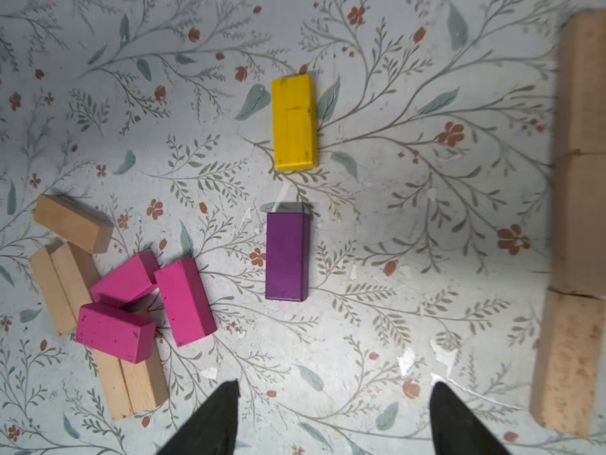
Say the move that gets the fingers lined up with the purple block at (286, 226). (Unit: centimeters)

left by 3.7 centimetres, up by 0.8 centimetres

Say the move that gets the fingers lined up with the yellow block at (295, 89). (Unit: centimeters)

left by 3.1 centimetres, up by 9.0 centimetres

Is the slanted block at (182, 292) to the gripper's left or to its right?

left

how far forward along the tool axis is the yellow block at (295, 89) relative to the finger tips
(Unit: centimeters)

15.9 centimetres

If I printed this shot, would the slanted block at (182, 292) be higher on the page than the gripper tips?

yes

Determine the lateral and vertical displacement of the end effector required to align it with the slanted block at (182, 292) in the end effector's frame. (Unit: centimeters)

left by 12.2 centimetres, down by 4.4 centimetres

